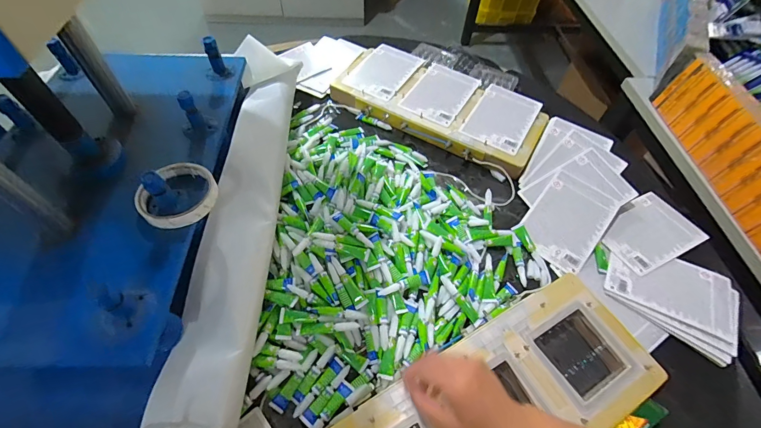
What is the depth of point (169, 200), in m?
0.429
